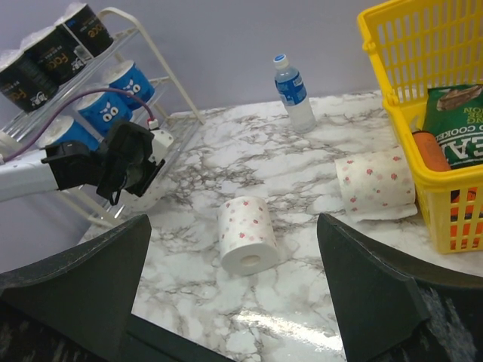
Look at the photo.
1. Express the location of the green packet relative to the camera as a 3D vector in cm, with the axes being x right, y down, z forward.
(38.0, -11.5, 52.8)
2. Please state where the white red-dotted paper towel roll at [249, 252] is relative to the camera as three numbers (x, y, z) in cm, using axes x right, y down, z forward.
(1.1, 12.4, 52.9)
